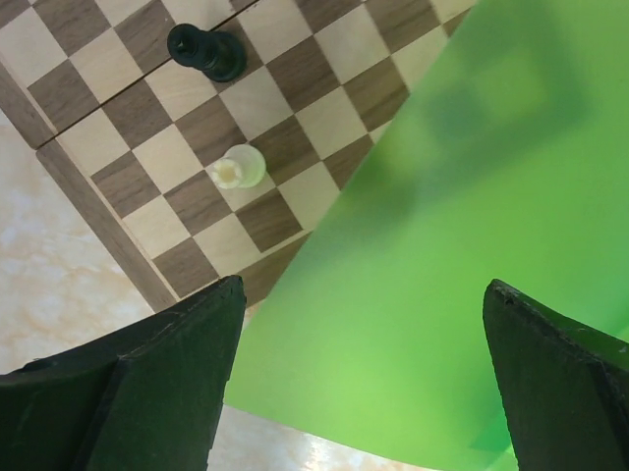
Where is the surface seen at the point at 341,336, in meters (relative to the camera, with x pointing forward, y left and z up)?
(0.280, -0.018, -0.066)

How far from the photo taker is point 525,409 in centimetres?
10.4

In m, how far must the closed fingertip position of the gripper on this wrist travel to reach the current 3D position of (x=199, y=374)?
0.060

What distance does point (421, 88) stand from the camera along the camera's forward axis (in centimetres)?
23.1

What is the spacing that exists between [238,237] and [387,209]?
92 millimetres

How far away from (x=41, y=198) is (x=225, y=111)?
0.147 m

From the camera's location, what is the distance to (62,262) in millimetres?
309

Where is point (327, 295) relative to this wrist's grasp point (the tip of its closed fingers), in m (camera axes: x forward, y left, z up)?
(0.122, 0.007, -0.019)

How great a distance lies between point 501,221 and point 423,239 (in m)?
0.050

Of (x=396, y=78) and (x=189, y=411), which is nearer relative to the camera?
(x=189, y=411)

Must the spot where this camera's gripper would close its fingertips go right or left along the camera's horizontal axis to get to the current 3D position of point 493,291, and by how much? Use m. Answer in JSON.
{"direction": "right", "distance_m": 0.042}

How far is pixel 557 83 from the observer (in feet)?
0.747

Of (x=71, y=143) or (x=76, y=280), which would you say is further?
(x=76, y=280)

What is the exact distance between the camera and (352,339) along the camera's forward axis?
28.0 cm

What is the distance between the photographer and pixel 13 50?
0.827 ft

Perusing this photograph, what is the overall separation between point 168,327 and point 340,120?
16.9 centimetres

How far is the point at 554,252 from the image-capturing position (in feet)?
0.839

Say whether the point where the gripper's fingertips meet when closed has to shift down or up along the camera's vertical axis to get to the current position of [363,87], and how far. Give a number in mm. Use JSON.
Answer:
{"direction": "up", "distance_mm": 101}

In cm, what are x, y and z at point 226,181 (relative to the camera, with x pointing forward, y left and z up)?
(21.8, 4.3, 2.7)

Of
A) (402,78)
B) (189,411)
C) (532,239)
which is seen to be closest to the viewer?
(189,411)

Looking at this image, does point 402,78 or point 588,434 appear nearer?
point 588,434

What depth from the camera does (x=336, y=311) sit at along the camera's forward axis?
0.274m

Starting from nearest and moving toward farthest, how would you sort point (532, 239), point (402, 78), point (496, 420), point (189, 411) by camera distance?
point (189, 411) → point (402, 78) → point (532, 239) → point (496, 420)

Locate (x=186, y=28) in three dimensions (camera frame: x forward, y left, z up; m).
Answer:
(0.182, 0.053, 0.086)

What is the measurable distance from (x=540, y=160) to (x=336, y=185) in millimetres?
122

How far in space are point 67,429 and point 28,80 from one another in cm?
25.3

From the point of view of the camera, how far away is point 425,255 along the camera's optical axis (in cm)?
25.9
